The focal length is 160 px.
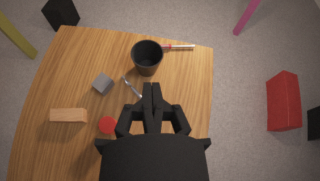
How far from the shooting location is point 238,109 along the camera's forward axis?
4.493 ft

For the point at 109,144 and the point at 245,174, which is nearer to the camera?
the point at 109,144

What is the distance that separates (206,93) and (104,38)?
1.206ft

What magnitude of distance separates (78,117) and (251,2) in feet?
5.471

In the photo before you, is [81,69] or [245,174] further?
[245,174]

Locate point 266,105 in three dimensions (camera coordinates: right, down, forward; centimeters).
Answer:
(113.0, 18.8, 140.3)

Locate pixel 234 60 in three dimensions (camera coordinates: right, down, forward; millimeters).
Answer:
(803, -299, 1537)

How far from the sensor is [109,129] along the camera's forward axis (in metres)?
0.330

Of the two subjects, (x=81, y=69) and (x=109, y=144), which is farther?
(x=81, y=69)

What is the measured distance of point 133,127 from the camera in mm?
399

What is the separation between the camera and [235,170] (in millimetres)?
1188

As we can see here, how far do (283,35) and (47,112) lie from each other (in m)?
2.749

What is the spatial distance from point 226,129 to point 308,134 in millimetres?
1298

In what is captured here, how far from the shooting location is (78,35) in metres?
0.477

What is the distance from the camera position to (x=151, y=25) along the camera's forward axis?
5.231 feet

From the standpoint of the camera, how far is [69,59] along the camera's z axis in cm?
44.4

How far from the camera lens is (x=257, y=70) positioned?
1.526 meters

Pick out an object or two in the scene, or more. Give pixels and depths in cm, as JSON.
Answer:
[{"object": "cylinder", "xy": [107, 125], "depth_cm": 33.2}, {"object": "block", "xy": [102, 84], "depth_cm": 39.3}, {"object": "cup", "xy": [147, 57], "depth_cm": 44.9}, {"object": "screwdriver", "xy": [169, 46], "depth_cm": 46.9}]
